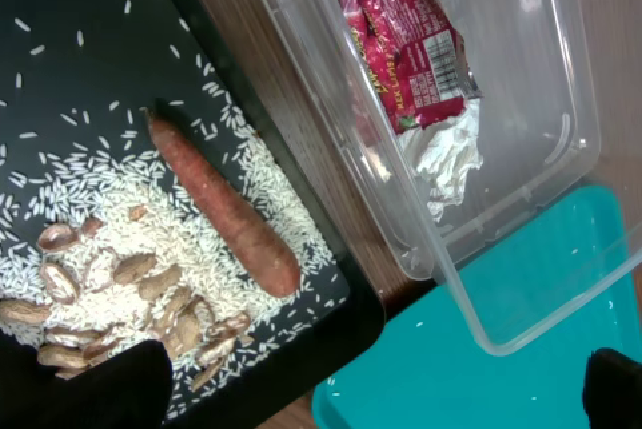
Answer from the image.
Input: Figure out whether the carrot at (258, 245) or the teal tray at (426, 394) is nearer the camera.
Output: the carrot
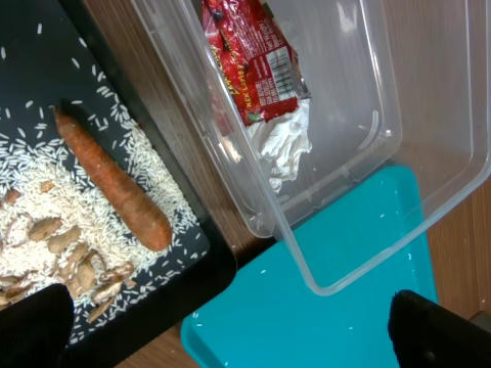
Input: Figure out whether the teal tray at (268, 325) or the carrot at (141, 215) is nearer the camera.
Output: the carrot
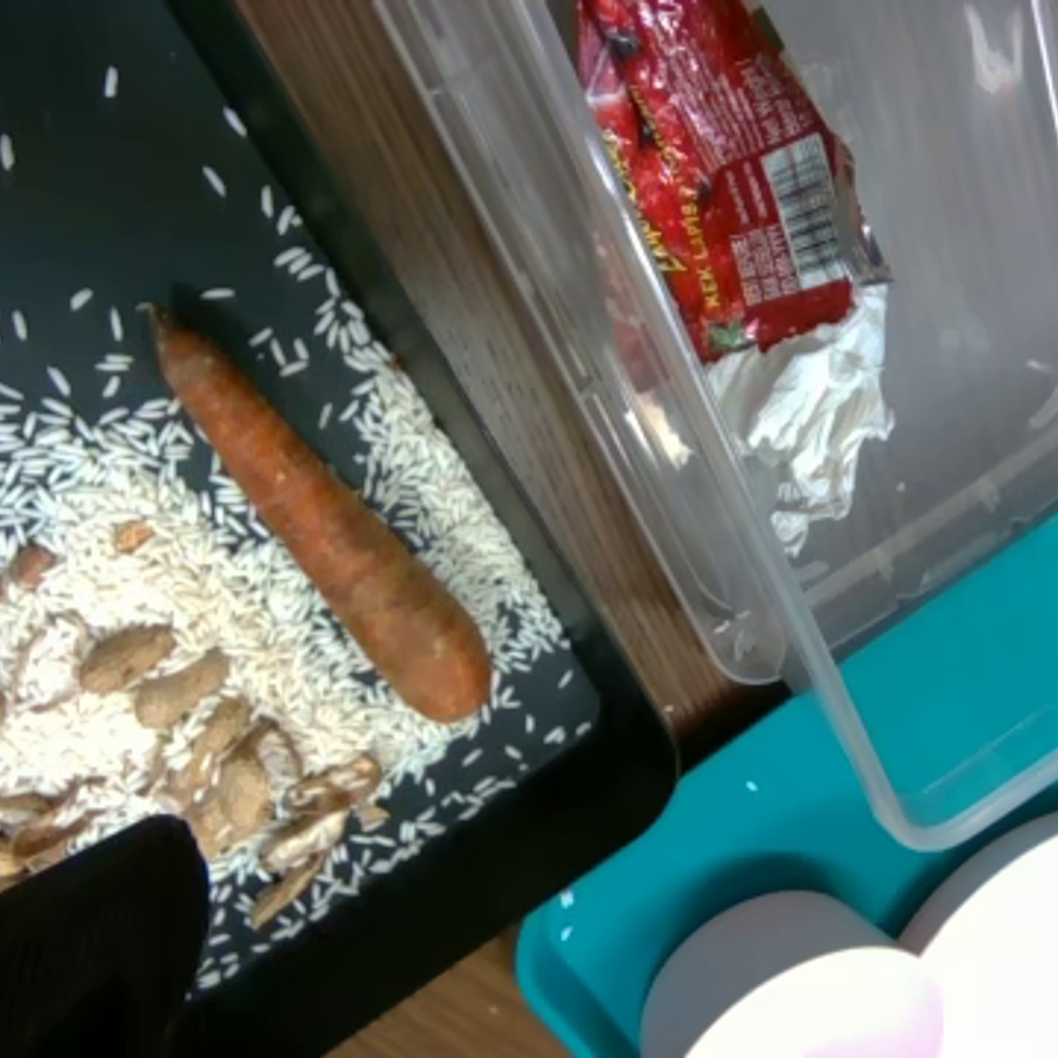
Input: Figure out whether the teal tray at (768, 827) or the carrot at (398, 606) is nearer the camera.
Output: the carrot
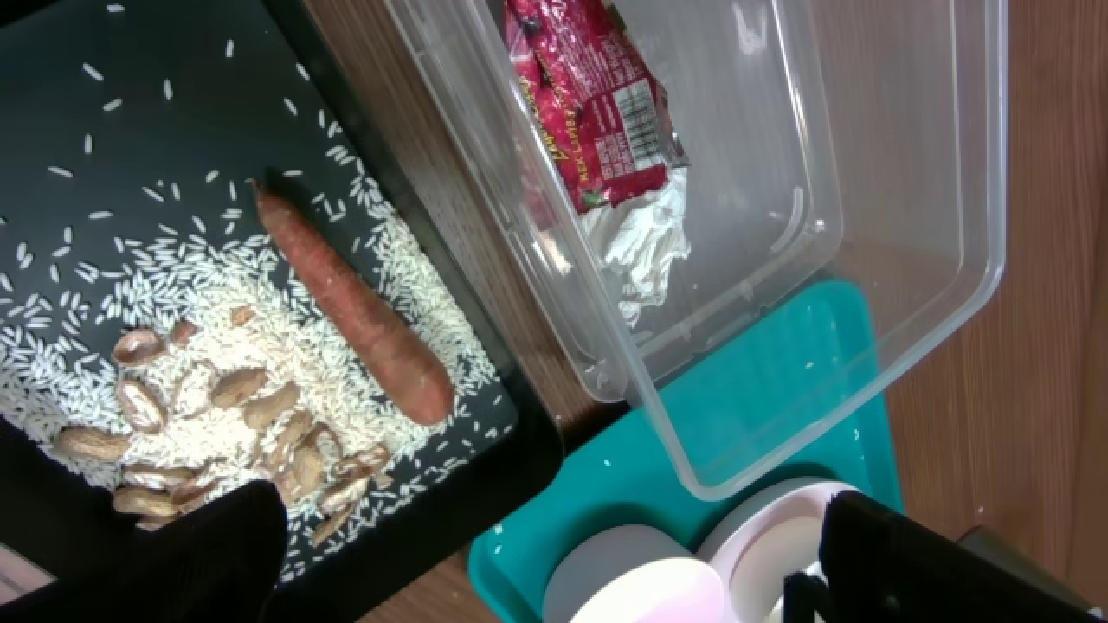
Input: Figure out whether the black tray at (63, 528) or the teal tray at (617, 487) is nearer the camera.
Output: the black tray
